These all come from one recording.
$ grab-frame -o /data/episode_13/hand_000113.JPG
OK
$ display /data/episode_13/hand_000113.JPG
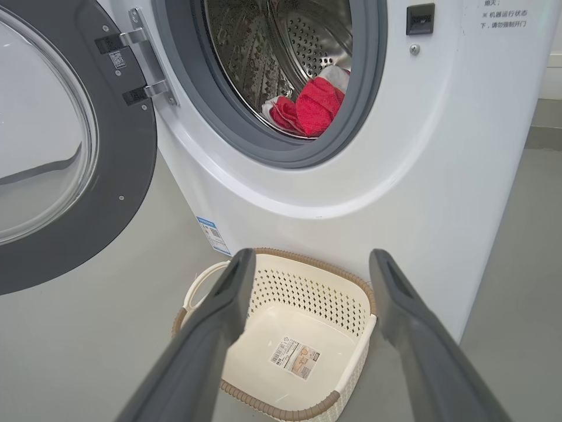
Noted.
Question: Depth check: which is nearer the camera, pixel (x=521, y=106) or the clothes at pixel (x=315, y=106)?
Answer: pixel (x=521, y=106)

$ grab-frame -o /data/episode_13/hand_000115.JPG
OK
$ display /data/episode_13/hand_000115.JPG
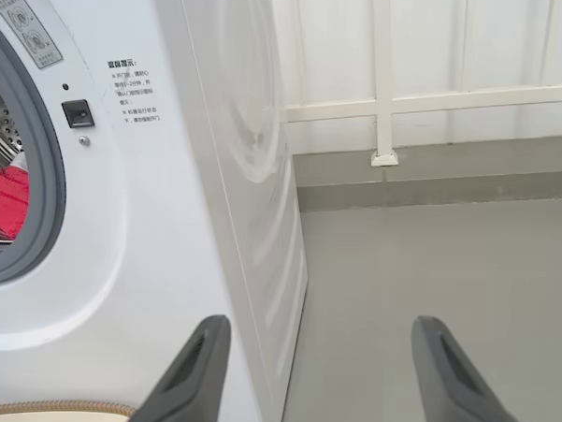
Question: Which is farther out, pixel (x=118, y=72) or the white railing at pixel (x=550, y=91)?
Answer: the white railing at pixel (x=550, y=91)

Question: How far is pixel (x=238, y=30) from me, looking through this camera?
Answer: 49.7 cm

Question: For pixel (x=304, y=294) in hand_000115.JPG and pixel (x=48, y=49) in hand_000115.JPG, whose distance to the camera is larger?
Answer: pixel (x=304, y=294) in hand_000115.JPG

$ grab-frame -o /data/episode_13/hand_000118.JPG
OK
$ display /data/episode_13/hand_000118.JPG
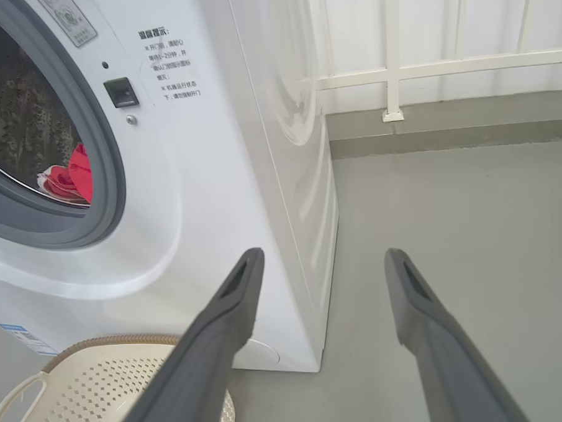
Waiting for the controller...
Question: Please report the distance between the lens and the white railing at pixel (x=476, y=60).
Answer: 84.5 cm

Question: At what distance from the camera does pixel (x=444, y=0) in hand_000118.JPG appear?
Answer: 81.9 cm

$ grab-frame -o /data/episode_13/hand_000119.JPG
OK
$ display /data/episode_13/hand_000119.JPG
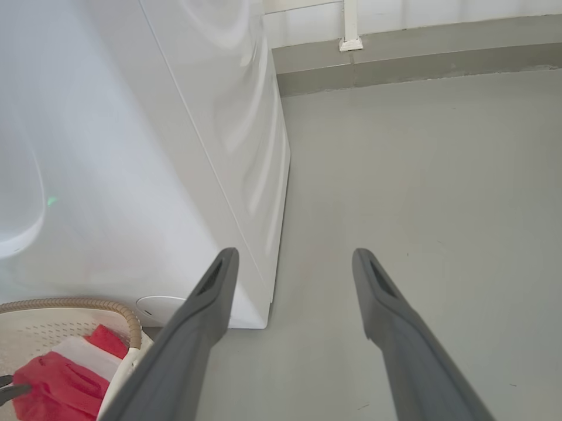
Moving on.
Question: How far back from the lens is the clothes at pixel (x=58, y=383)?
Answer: 32.6 cm

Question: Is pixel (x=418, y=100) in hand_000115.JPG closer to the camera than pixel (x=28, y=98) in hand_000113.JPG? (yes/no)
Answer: no

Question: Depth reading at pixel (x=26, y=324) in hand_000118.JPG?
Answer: 54.3 cm

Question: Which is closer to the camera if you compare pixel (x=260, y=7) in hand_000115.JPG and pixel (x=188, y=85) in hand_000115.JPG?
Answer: pixel (x=188, y=85) in hand_000115.JPG

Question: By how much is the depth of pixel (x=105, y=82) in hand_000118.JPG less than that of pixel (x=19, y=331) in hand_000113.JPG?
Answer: 45.4 cm

